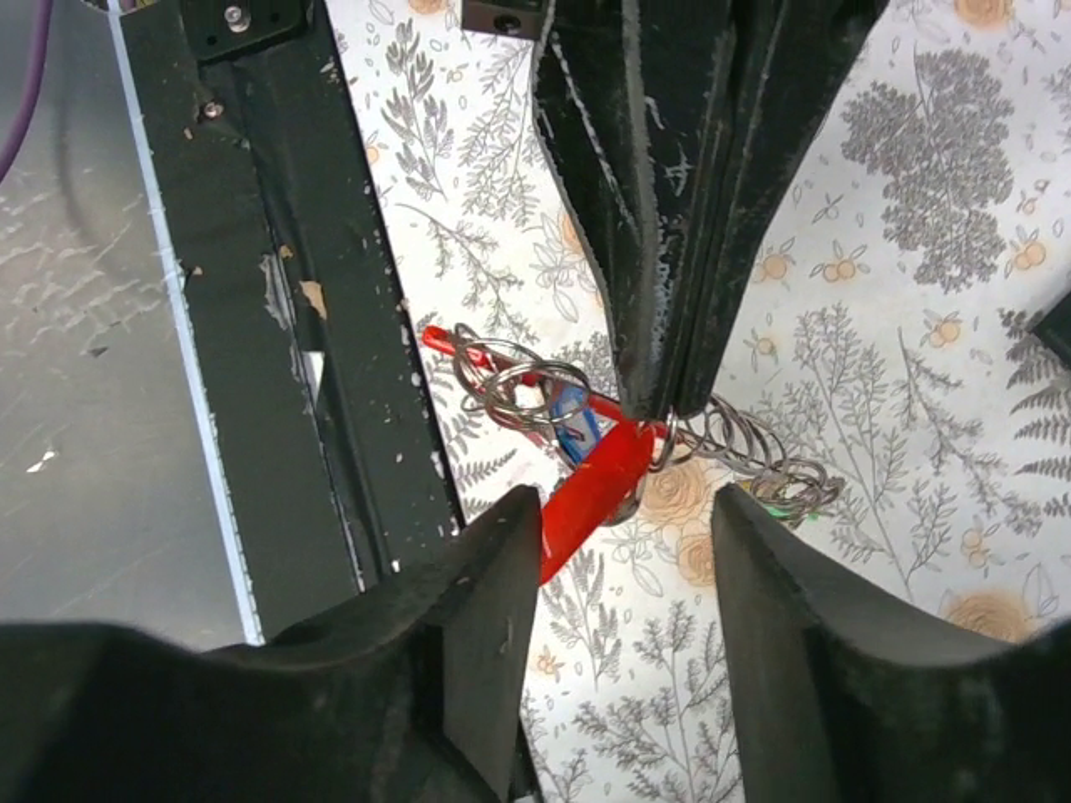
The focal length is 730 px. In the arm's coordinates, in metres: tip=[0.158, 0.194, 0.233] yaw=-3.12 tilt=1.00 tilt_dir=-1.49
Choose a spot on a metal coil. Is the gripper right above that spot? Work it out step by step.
Metal coil: pixel (723, 435)
Going straight down, the gripper lands at: (631, 498)
Offset right in the picture ≈ 0.025 m
Offset up in the picture ≈ 0.032 m
Picture right, in the arm's axes = (cos(yaw), sin(yaw)) = (cos(-3.12), sin(-3.12)) = (-1.000, -0.022)
Picture up, in the arm's axes = (-sin(yaw), cos(yaw)) = (0.022, -1.000)
Move = offset right × picture right + offset up × picture up = 0.025 × (-1.000, -0.022) + 0.032 × (0.022, -1.000) = (-0.024, -0.033) m
Goal = tip + move = (0.158, 0.194) + (-0.024, -0.033) = (0.134, 0.161) m
Distance to move = √((-0.024)² + (-0.033)²) = 0.041 m
Lined up (within 0.02 m)? 0.041 ≥ 0.02, so no
